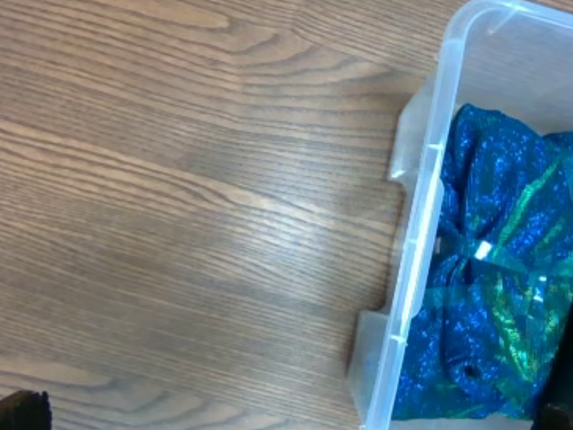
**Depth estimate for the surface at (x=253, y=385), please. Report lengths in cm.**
~38.2 cm

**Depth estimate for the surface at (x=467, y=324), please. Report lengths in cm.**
~31.9 cm

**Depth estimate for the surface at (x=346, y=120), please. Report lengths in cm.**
~40.0 cm

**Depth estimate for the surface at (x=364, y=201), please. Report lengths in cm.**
~39.8 cm

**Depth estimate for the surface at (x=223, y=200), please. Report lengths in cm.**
~38.8 cm

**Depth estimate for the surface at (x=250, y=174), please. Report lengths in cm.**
~39.1 cm

